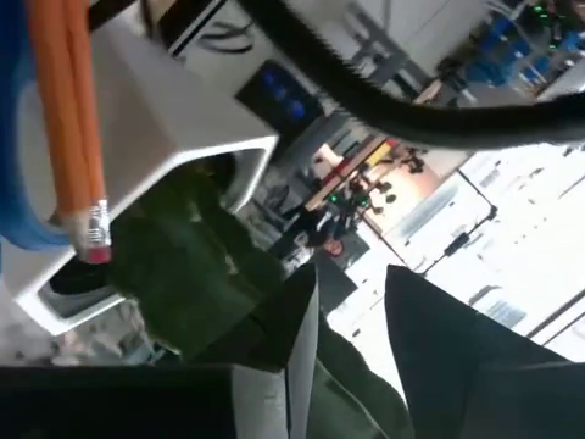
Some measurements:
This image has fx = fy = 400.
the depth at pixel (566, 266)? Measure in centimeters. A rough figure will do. 346 centimeters, roughly.
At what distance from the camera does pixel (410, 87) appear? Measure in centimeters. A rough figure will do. Somewhere near 294 centimeters.
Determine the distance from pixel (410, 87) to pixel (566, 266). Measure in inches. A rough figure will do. Straight line: 88 inches.
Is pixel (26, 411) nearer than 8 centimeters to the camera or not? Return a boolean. true
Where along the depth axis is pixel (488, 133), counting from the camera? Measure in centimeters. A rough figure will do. That's 18 centimeters.
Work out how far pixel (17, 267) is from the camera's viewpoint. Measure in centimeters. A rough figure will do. Approximately 14 centimeters.
